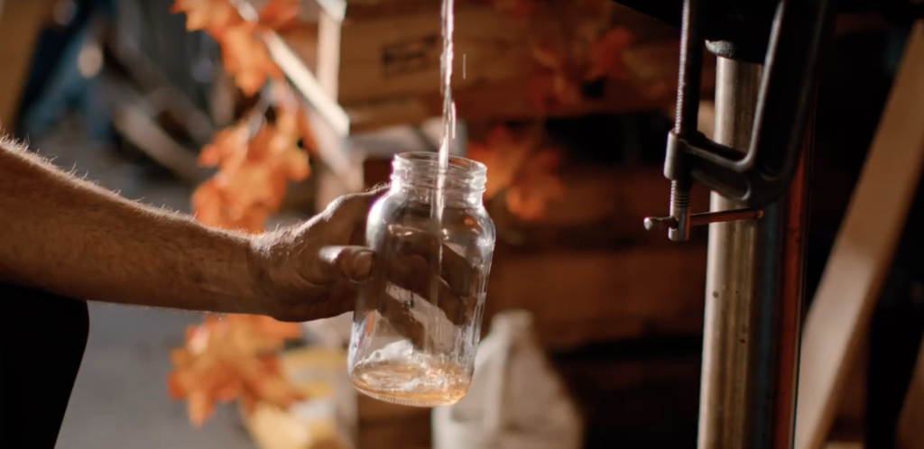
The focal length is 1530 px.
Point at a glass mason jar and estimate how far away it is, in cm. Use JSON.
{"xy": [424, 286], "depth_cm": 110.5}
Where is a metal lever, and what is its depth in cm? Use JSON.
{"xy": [703, 219], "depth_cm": 92.5}
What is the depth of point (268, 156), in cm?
160.2
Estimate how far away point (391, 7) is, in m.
1.313
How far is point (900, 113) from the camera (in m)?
1.304
